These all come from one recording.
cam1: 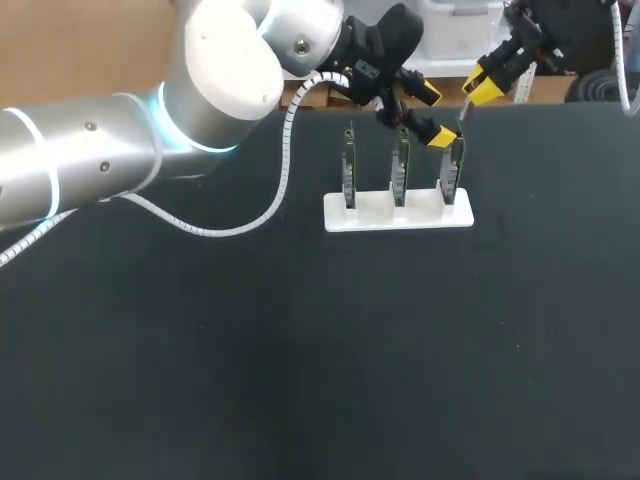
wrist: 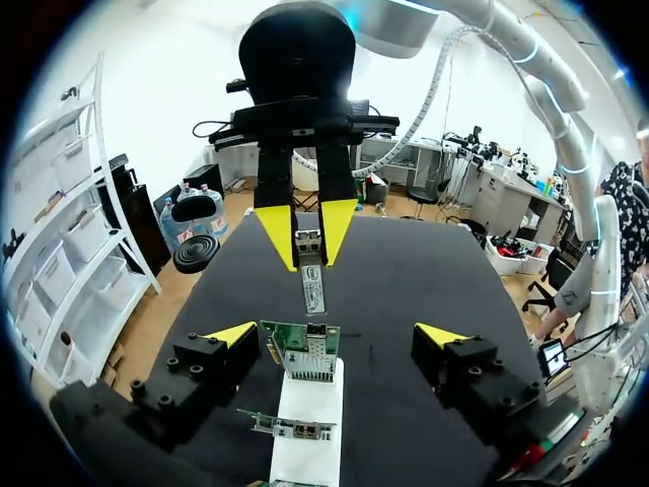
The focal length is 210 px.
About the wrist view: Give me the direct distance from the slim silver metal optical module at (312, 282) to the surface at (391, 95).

About 2892 mm apart.

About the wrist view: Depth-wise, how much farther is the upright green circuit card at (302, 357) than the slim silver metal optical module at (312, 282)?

Estimated 68 mm.

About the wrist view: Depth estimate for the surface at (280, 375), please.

The camera is 253 mm from the surface at (280, 375).

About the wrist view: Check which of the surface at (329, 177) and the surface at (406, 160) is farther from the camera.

The surface at (406, 160) sits farther back.

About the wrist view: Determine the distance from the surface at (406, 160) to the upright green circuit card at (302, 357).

Estimated: 2755 mm.

